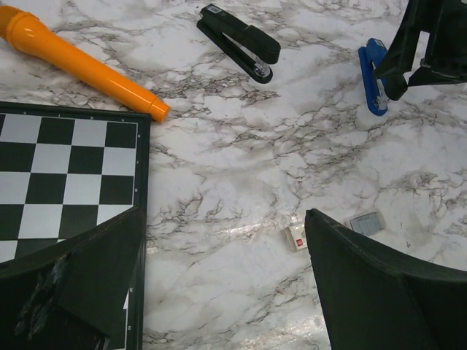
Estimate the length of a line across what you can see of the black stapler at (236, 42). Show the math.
Real span: about 5.6 cm
Endpoints: (228, 54), (250, 25)
Span in the image = sqrt((250 - 228)^2 + (54 - 25)^2) = 36 px
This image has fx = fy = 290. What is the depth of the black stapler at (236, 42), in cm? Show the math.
Depth = focal length * real span / span in the image = 290 * 5.6 / 36 = 45.1 cm
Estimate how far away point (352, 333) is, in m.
0.090
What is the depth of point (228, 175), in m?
0.390
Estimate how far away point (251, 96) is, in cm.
44.8
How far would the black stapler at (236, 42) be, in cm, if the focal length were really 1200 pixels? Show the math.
Depth = focal length * real span / span in the image = 1200 * 5.6 / 36 = 186.7 cm
